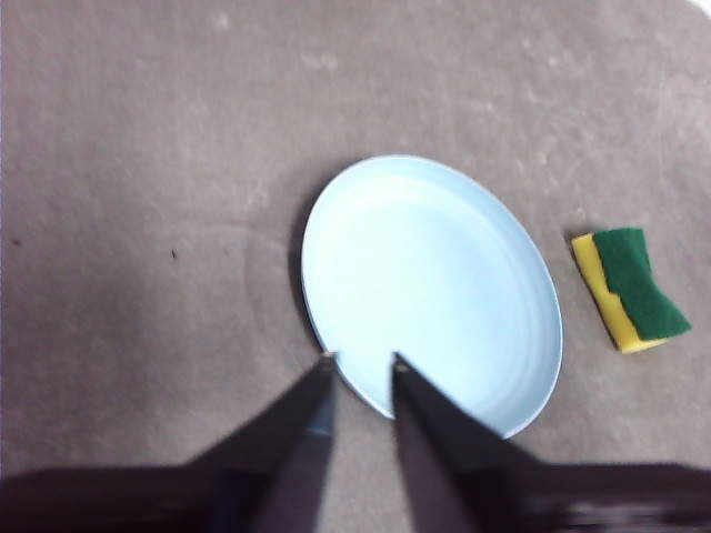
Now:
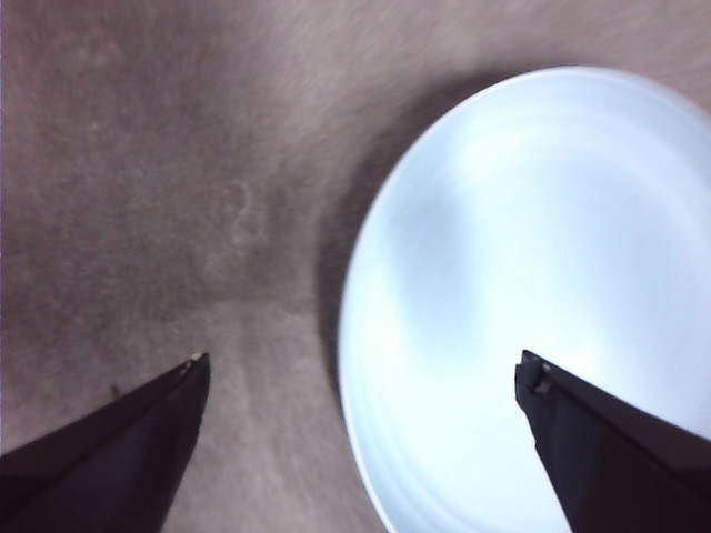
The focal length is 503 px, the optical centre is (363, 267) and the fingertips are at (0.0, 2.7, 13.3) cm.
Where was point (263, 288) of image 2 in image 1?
[261, 225]
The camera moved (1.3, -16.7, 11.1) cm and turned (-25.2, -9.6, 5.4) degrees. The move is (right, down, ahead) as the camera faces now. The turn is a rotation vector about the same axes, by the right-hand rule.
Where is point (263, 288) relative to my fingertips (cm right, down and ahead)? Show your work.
In image 1: (261, 225)
Lens distortion: small
With the camera's turn undone = (261, 225) rotated by (25.2, 9.6, -5.4) degrees = (324, -12)
Shift in y = -12 - 288 = -300 px
Pixels from centre = -12 - 267 = -279 px
Depth = (focal length · move down - pixels from centre · move ahead) / shift = (503 · (-16.7) - (-279) · 11.1) / (-300) = (-8400.1 - (-3096.9)) / (-300) = -5303.2 / (-300) = 17.7 cm
Right of the camera = (x - centre x) · depth / focal length = (263 - 363) · 17.7 / 503 = -3.5 cm
Down from the camera = (y - centre y) · depth / focal length = (288 - 267) · 17.7 / 503 = 0.7 cm
From the fingertips = (right, down, depth) - fingertips = (-3.5, 0.7, 17.7) - (0.0, 2.7, 13.3) = (-3.5, -2.0, 4.4) cm
If I closed now, would that point be between the fingertips? no
